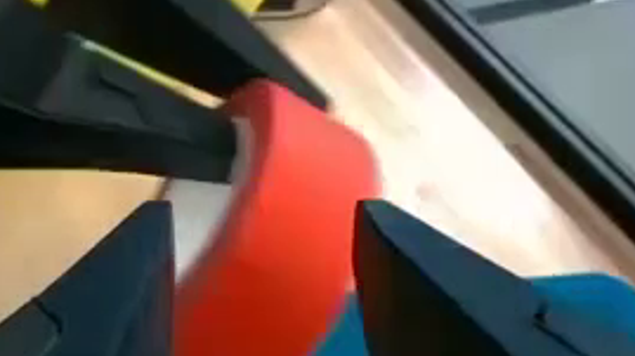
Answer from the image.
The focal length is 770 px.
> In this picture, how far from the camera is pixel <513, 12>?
Somewhere near 221.0 cm.
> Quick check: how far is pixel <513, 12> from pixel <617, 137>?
I get 47.4 cm.
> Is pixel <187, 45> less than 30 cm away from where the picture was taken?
yes
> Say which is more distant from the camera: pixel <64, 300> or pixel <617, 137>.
Pixel <617, 137> is further away.
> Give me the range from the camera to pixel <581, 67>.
It's roughly 211.9 cm from the lens.
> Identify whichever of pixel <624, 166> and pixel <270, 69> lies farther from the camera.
Pixel <624, 166> is further away.
